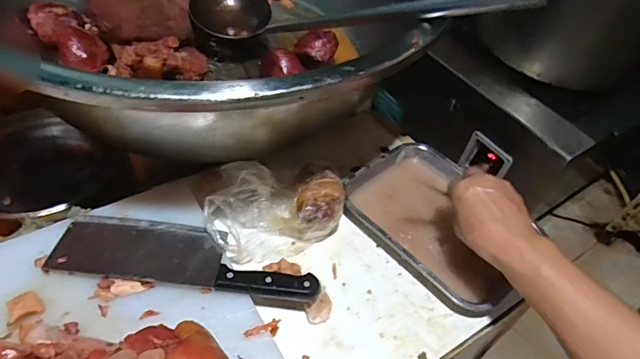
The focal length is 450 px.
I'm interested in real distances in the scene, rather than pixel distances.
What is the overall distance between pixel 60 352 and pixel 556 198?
5.708 feet

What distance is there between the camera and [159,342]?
373 mm

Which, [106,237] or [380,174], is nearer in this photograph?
[106,237]

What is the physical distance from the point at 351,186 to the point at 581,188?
147.2 cm

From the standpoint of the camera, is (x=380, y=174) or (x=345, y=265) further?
(x=380, y=174)

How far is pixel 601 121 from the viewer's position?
120.6 cm

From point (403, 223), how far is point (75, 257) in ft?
1.295

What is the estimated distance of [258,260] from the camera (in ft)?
1.763

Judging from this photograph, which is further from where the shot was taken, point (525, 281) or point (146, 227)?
point (146, 227)

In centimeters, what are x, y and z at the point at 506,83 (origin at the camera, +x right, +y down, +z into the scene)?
(52.0, -26.7, 127.1)

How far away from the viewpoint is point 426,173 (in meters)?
0.660

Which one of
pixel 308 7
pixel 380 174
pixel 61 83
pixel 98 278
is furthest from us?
pixel 308 7

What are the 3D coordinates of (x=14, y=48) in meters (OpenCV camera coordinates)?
(-0.465, -0.200, 0.673)

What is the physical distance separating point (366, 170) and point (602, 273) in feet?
4.173

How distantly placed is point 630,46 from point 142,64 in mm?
1391

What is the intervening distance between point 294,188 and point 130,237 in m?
0.206

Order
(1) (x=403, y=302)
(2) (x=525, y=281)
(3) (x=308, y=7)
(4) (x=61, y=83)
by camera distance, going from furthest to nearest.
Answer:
(3) (x=308, y=7)
(1) (x=403, y=302)
(2) (x=525, y=281)
(4) (x=61, y=83)

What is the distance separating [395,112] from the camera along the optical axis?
1638 mm

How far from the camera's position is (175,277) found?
1.567 feet

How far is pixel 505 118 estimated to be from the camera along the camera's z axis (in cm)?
119.0

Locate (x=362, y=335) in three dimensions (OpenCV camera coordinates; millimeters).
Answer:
(46, 170, 491)

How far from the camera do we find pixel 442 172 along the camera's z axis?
2.152 feet

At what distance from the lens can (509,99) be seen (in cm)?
122.2
